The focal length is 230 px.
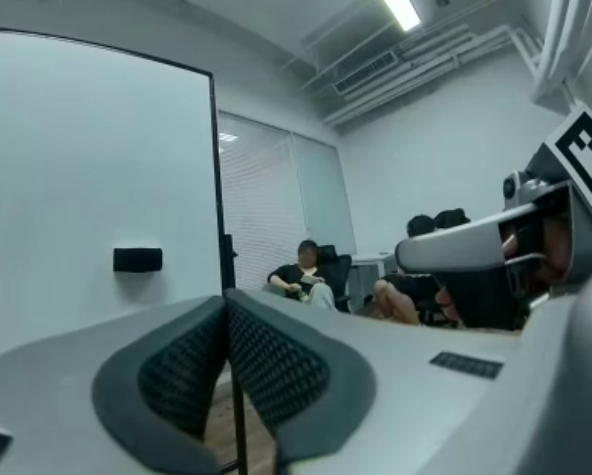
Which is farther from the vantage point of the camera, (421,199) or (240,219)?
(421,199)

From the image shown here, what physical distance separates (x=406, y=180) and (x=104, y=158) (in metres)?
3.379

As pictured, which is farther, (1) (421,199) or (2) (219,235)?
(1) (421,199)

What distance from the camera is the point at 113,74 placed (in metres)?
0.388

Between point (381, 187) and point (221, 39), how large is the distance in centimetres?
290.5

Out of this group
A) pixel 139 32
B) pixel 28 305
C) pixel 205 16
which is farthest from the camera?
pixel 205 16

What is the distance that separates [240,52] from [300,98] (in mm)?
1137

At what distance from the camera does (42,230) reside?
29.4 cm

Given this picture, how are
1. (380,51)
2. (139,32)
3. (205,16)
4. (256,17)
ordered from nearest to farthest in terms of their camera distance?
(139,32) < (205,16) < (256,17) < (380,51)

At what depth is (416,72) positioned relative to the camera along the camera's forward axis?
8.202 feet

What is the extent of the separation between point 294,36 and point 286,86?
724 millimetres

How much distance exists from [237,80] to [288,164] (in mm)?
1145

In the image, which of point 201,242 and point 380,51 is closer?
point 201,242

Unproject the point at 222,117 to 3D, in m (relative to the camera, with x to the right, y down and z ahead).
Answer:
(-0.674, -1.164, 1.956)

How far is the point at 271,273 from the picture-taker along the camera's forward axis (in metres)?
2.185

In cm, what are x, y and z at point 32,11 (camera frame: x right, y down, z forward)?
(-186.0, -161.9, 41.3)

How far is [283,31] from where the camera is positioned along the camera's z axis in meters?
2.093

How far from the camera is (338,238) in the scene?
3239 millimetres

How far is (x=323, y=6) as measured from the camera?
6.030 feet

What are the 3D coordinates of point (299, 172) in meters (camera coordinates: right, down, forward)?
(0.057, -0.777, 2.775)

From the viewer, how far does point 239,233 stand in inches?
78.90

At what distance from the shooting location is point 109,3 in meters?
0.897

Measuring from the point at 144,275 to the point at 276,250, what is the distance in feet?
6.151
